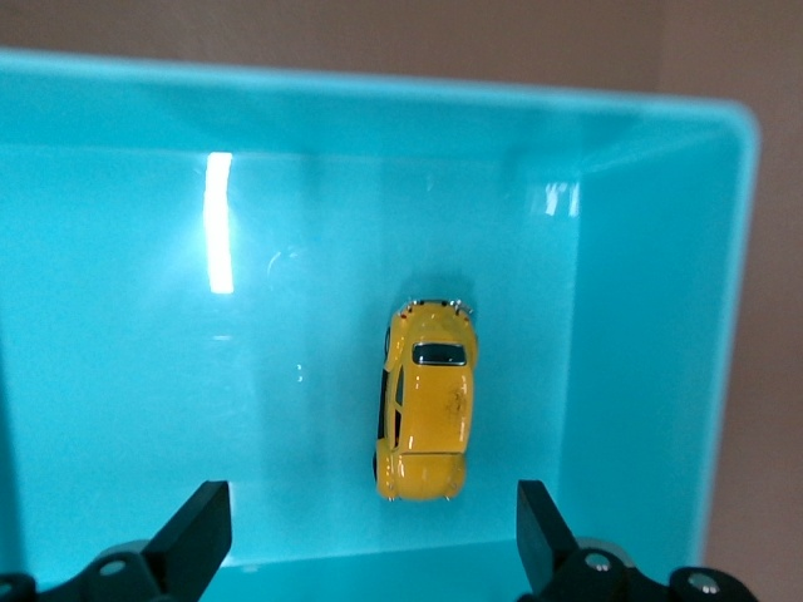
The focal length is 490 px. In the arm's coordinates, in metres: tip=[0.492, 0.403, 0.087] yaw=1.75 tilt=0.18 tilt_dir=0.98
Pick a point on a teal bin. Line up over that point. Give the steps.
Teal bin: at (218, 231)
Going straight down, the gripper lands at: (363, 391)
Offset right in the image ≈ -0.063 m
Offset up in the image ≈ 0.084 m
Image right, in the arm's axes = (cos(yaw), sin(yaw)) = (cos(1.75), sin(1.75)) = (-0.178, 0.984)
Image up, in the arm's axes = (-sin(yaw), cos(yaw)) = (-0.984, -0.178)
Move = offset right * image right + offset up * image up = -0.063 * (-0.178, 0.984) + 0.084 * (-0.984, -0.178) = (-0.071, -0.077) m
Goal = tip + move = (0.492, 0.403) + (-0.071, -0.077) = (0.421, 0.326) m
Distance to move = sqrt((-0.071)^2 + (-0.077)^2) = 0.105 m
Already lined up (within 0.02 m)? 0.105 >= 0.02, so no
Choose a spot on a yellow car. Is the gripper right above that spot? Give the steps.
Yellow car: at (430, 339)
Going straight down, the gripper lands at: (363, 391)
Offset right in the image ≈ 0.028 m
Offset up in the image ≈ 0.038 m
Image right, in the arm's axes = (cos(yaw), sin(yaw)) = (cos(1.75), sin(1.75)) = (-0.178, 0.984)
Image up, in the arm's axes = (-sin(yaw), cos(yaw)) = (-0.984, -0.178)
Move = offset right * image right + offset up * image up = 0.028 * (-0.178, 0.984) + 0.038 * (-0.984, -0.178) = (-0.042, 0.021) m
Goal = tip + move = (0.492, 0.403) + (-0.042, 0.021) = (0.450, 0.424) m
Distance to move = sqrt((-0.042)^2 + 0.021^2) = 0.047 m
Lined up (within 0.02 m)? 0.047 >= 0.02, so no
